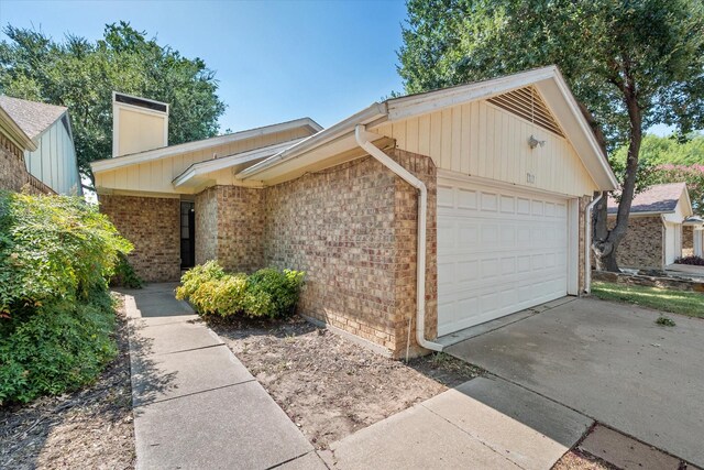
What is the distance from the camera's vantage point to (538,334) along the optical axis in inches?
198

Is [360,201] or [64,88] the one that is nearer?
[360,201]

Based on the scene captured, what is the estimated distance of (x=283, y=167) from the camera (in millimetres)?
5602

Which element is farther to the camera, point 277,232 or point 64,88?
point 64,88

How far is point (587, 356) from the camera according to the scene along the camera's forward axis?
4.20m

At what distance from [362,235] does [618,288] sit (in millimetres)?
9853

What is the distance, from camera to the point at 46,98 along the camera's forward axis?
1578 cm

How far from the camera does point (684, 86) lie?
1042 centimetres

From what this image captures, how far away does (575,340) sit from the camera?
15.7 ft

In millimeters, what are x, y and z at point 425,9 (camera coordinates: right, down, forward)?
(3035, -9356, 12945)

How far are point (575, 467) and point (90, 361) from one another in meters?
4.59

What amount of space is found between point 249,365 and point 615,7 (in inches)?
470

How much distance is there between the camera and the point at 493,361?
395 centimetres

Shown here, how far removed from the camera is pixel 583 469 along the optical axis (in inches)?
87.3

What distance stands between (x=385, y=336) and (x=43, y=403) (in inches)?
135

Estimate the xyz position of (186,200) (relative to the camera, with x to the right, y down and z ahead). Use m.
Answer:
(-5.61, -1.16, 10.57)

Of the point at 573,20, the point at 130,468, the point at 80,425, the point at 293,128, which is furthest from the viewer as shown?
the point at 293,128

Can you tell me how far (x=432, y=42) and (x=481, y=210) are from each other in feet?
35.5

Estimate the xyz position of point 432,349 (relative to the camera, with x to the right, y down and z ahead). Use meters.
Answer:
(1.08, 1.53, 4.17)

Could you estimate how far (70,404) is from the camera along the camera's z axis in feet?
9.27

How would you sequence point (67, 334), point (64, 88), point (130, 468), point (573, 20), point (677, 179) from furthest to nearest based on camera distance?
point (677, 179), point (64, 88), point (573, 20), point (67, 334), point (130, 468)

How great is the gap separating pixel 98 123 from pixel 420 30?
55.9 feet

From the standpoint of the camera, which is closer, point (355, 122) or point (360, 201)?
point (355, 122)
